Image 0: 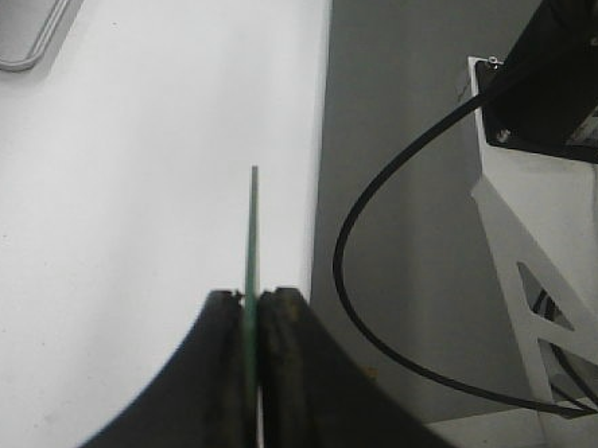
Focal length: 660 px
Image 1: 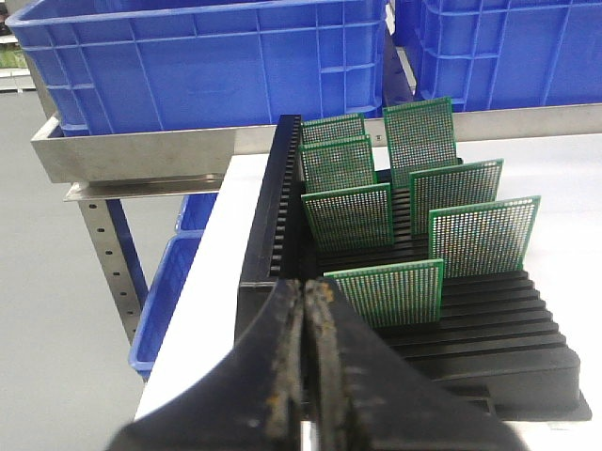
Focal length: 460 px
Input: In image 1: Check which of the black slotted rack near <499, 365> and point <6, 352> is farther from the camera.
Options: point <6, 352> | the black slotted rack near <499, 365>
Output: point <6, 352>
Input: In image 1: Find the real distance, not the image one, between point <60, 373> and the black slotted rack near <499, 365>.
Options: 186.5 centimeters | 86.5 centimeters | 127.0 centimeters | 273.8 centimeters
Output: 127.0 centimeters
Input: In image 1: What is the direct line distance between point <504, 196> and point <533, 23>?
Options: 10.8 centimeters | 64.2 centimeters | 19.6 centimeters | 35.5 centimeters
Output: 19.6 centimeters
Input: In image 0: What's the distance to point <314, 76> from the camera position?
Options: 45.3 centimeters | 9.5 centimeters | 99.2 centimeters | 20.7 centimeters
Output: 45.3 centimeters
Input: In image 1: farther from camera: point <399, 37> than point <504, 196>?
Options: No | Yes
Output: Yes
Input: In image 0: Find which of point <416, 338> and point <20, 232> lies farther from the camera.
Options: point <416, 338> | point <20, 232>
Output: point <416, 338>
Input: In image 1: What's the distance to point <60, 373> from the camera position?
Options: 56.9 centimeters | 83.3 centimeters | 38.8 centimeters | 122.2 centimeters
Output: 122.2 centimeters
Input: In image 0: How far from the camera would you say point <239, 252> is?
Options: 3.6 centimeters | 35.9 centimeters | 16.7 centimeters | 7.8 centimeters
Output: 35.9 centimeters
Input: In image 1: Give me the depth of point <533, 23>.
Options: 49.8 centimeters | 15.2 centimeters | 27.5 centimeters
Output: 49.8 centimeters
